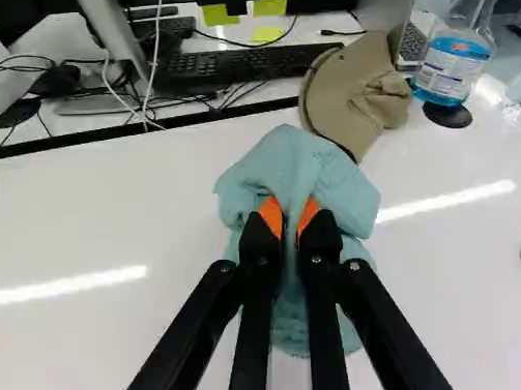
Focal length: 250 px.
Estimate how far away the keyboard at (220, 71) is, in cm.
51.0
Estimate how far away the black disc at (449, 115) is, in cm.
46.7
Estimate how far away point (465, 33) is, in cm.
40.3
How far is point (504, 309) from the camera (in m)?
0.268
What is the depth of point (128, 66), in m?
0.442
